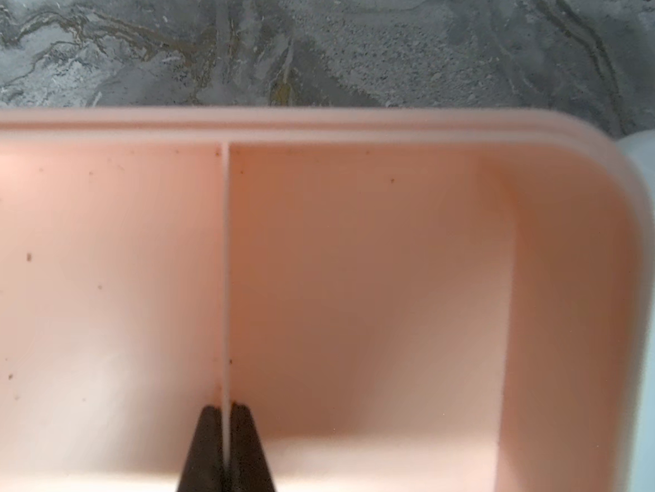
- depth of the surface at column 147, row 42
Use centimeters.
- Approximately 18.0 cm.
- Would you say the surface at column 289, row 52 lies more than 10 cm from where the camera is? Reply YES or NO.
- YES
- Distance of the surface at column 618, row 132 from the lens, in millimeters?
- 255 mm from the camera.
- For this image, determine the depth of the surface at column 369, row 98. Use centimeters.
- I'd say 21.6 cm.
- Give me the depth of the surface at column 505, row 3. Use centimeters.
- I'd estimate 22.7 cm.
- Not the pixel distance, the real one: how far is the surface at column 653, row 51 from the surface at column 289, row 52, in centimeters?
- That's roughly 20.2 cm.
